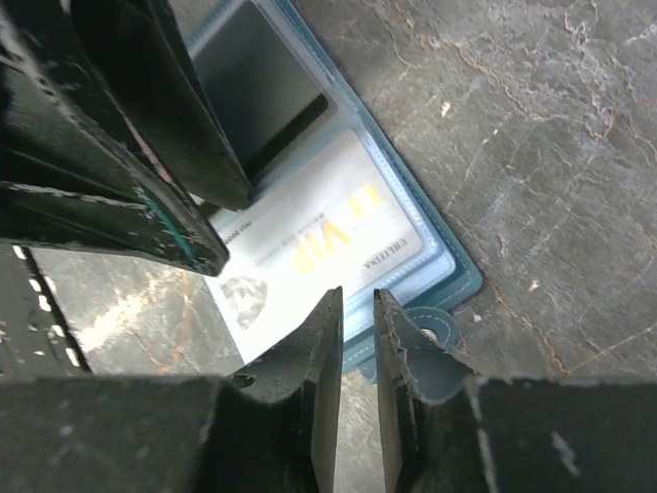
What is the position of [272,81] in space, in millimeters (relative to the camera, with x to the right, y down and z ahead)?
(-23, -69, 188)

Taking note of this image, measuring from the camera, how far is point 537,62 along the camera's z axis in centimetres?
14.9

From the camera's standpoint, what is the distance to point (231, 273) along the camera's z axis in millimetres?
201

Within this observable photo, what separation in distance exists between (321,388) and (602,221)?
4.66 inches

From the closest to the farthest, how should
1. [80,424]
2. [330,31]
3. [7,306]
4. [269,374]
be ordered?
1. [80,424]
2. [269,374]
3. [330,31]
4. [7,306]

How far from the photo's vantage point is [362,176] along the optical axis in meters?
0.173

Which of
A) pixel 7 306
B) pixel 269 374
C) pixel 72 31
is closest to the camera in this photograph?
pixel 269 374

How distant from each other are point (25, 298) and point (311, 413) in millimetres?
254

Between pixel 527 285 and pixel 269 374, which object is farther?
pixel 527 285

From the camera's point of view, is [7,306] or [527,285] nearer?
[527,285]

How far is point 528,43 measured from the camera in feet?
0.493

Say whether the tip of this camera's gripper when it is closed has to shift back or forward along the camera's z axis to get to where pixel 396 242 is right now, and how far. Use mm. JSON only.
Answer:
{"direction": "forward", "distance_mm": 20}

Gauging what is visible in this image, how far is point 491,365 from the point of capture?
16.4 centimetres

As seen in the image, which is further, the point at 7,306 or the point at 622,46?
the point at 7,306

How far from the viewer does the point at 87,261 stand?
24.1 cm

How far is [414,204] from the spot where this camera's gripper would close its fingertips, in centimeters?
4.2

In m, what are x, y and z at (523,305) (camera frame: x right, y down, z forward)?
(0.072, 0.022, 0.158)

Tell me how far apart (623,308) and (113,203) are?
0.562 ft

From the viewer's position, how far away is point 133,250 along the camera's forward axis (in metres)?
0.157

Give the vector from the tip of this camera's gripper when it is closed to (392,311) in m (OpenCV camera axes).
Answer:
(0.007, 0.000, -0.033)

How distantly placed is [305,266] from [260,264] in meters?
0.022

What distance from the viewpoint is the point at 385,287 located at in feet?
0.563

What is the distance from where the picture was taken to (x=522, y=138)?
0.504ft

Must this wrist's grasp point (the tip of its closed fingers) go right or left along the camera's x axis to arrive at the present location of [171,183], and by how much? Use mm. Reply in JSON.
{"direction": "left", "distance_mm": 58}

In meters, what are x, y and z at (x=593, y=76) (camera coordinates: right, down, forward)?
(0.090, -0.058, 0.143)

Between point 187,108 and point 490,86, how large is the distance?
110mm

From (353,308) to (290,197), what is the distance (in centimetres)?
5.3
